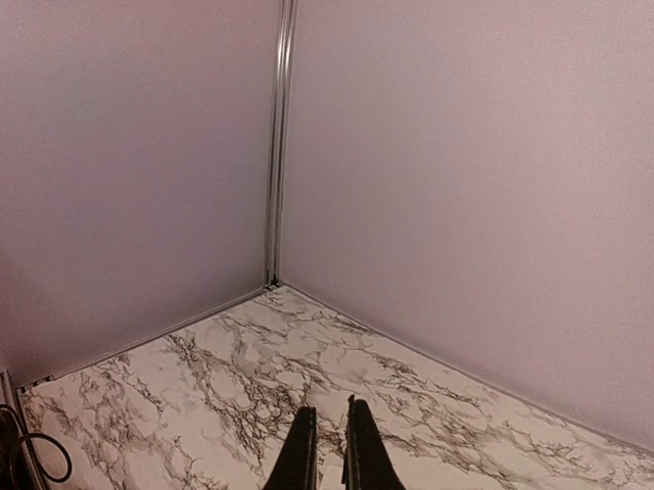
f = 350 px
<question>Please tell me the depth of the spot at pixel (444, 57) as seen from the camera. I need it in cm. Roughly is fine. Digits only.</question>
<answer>57</answer>
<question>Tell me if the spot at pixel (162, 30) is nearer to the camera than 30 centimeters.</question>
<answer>Nope</answer>
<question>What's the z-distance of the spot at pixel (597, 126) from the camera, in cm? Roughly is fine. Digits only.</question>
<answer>42</answer>
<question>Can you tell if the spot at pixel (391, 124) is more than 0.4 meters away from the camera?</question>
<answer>Yep</answer>
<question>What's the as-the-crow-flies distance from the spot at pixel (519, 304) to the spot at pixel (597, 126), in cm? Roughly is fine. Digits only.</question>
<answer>35</answer>
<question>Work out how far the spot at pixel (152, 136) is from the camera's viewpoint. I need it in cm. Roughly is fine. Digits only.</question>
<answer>62</answer>
